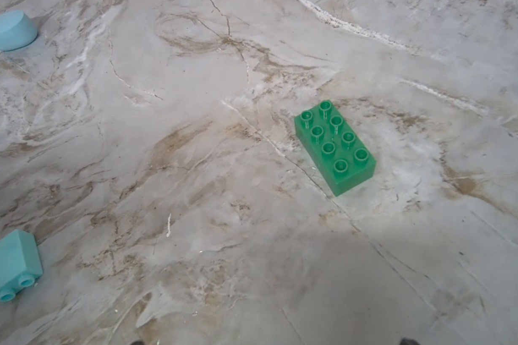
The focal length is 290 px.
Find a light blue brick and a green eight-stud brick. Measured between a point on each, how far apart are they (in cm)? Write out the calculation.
Light blue brick: pixel (11, 260), depth ≈ 21.4 cm
Green eight-stud brick: pixel (343, 159), depth ≈ 19.2 cm
Gap across the image ≈ 25.4 cm
Depth gap = 21.4 - 19.2 = 2.2 cm
Straight-line distance = √(gap across the image² + depth gap²) = √(25.4² + 2.2²) = 25.5 cm
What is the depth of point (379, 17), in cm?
27.8
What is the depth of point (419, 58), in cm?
24.8
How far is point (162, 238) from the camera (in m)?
0.217
